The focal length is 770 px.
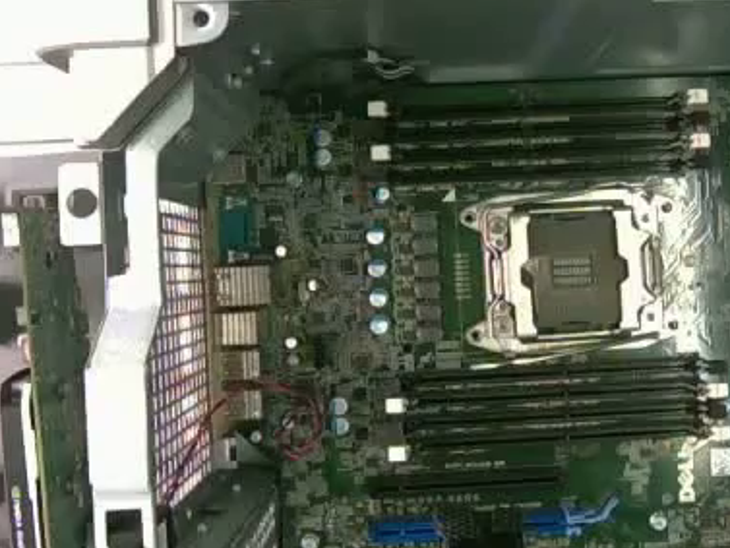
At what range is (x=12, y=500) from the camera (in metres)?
0.312

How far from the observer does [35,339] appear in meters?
0.310

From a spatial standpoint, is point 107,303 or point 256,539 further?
point 256,539

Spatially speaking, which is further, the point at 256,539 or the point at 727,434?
the point at 727,434

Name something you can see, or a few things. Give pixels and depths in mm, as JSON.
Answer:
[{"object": "processor socket", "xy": [570, 274], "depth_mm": 351}]

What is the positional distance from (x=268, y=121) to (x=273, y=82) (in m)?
0.041

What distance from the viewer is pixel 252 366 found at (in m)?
0.349

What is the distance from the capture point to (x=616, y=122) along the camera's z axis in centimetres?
34.9

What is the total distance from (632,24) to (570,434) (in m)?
0.188

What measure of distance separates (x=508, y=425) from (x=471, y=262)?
0.078 m

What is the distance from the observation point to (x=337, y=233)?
36.2cm

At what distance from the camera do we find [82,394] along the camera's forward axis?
1.155ft

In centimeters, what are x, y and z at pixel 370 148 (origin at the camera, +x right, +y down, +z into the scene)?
(0.3, -5.9, 35.5)

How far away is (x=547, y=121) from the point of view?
0.352m

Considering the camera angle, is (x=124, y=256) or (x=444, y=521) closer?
(x=124, y=256)

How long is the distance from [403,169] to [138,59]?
161 mm

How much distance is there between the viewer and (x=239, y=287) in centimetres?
33.7

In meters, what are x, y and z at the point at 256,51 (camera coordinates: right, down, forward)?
(-0.040, -0.083, 0.288)
